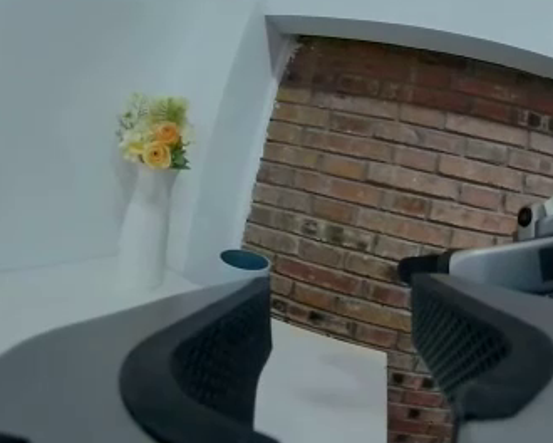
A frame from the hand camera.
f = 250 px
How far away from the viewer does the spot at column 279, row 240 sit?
approximately 69.4 cm

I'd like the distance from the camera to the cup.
approximately 42.1 cm

